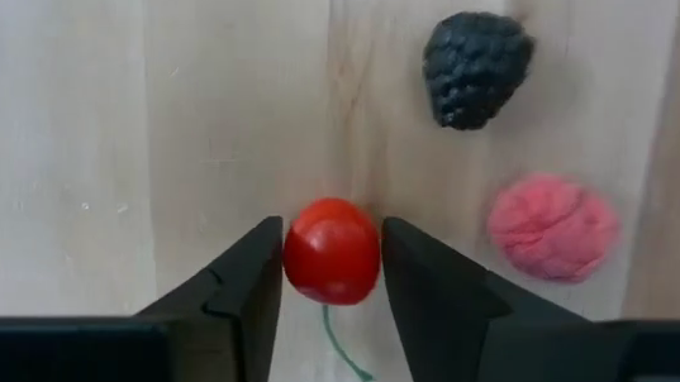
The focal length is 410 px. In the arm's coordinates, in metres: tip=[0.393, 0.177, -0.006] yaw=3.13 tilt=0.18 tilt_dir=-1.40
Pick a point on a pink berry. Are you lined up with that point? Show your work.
Pink berry: pixel (552, 227)
Spot straight below the gripper: (341, 238)
Gap right in the image ≈ 0.047 m
Gap up in the image ≈ 0.009 m
Image right, in the arm's axes = (cos(yaw), sin(yaw)) = (cos(3.13), sin(3.13)) = (-1.000, 0.012)
Image up, in the arm's axes = (-sin(yaw), cos(yaw)) = (-0.012, -1.000)
Move = gap right × image right + gap up × image up = 0.047 × (-1.000, 0.012) + 0.009 × (-0.012, -1.000) = (-0.047, -0.008) m
New position = tip + move = (0.393, 0.177) + (-0.047, -0.008) = (0.346, 0.169) m
Distance to move = √((-0.047)² + (-0.008)²) = 0.048 m
Lined up (within 0.02 m)? 0.048 ≥ 0.02, so no
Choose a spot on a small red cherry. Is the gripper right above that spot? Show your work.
Small red cherry: pixel (332, 253)
Spot straight below the gripper: (341, 238)
Gap right in the image ≈ -0.003 m
Gap up in the image ≈ 0.002 m
Image right, in the arm's axes = (cos(yaw), sin(yaw)) = (cos(3.13), sin(3.13)) = (-1.000, 0.012)
Image up, in the arm's axes = (-sin(yaw), cos(yaw)) = (-0.012, -1.000)
Move = gap right × image right + gap up × image up = -0.003 × (-1.000, 0.012) + 0.002 × (-0.012, -1.000) = (0.003, -0.002) m
New position = tip + move = (0.393, 0.177) + (0.003, -0.002) = (0.396, 0.175) m
Distance to move = √(0.003² + (-0.002)²) = 0.004 m
Lined up (within 0.02 m)? 0.004 < 0.02, so yes
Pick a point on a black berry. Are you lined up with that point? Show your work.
Black berry: pixel (476, 67)
Spot straight below the gripper: (341, 238)
Gap right in the image ≈ 0.028 m
Gap up in the image ≈ 0.044 m
Image right, in the arm's axes = (cos(yaw), sin(yaw)) = (cos(3.13), sin(3.13)) = (-1.000, 0.012)
Image up, in the arm's axes = (-sin(yaw), cos(yaw)) = (-0.012, -1.000)
Move = gap right × image right + gap up × image up = 0.028 × (-1.000, 0.012) + 0.044 × (-0.012, -1.000) = (-0.029, -0.044) m
New position = tip + move = (0.393, 0.177) + (-0.029, -0.044) = (0.364, 0.133) m
Distance to move = √((-0.029)² + (-0.044)²) = 0.053 m
Lined up (within 0.02 m)? 0.053 ≥ 0.02, so no
